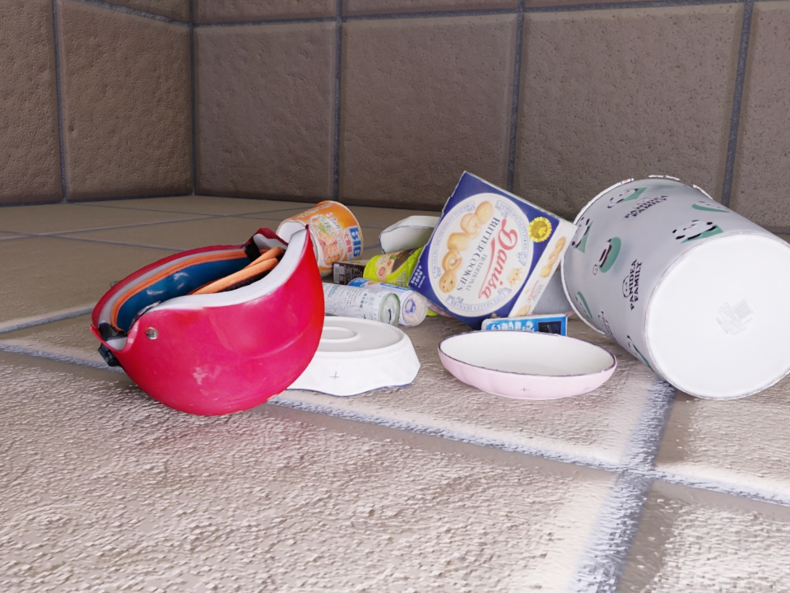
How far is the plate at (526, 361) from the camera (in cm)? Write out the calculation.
Edges: (441, 362), (616, 369)
Physical span ≈ 19.3 cm
Span in the image = √((616 − 441)² + (369 − 362)²) = 175 px
Focal length ≈ 760 px
Distance = focal length × physical span ÷ span in the image = 760 × 19.3 ÷ 175 = 83.8 cm
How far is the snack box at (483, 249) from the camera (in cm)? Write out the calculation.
Edges: (520, 197), (459, 320)
Physical span ≈ 18.5 cm
Span in the image = √((520 − 459)² + (320 − 197)²) = 137 px
Distance = focal length × physical span ÷ span in the image = 760 × 18.5 ÷ 137 = 102.6 cm
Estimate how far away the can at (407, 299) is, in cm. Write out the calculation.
Edges: (357, 278), (417, 324)
Physical span ≈ 11.4 cm
Span in the image = √((417 − 357)² + (324 − 278)²) = 76 px
Distance = focal length × physical span ÷ span in the image = 760 × 11.4 ÷ 76 = 114.0 cm
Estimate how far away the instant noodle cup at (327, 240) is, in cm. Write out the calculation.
Edges: (283, 240), (343, 204)
Physical span ≈ 13.6 cm
Span in the image = √((343 − 283)² + (240 − 204)²) = 70 px
Distance = focal length × physical span ÷ span in the image = 760 × 13.6 ÷ 70 = 147.7 cm
